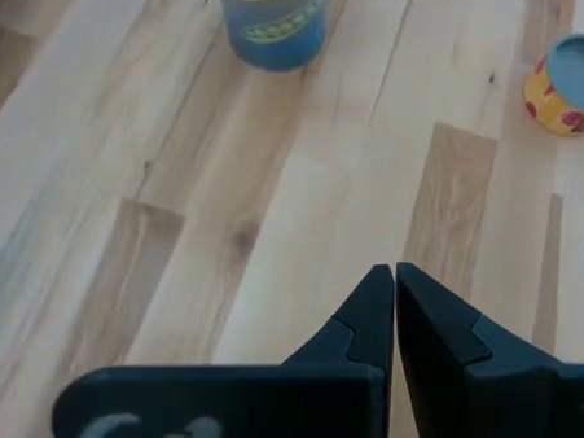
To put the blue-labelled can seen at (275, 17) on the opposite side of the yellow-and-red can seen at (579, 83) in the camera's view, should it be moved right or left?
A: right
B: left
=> A: right
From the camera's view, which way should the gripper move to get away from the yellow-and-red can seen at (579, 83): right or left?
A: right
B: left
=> B: left
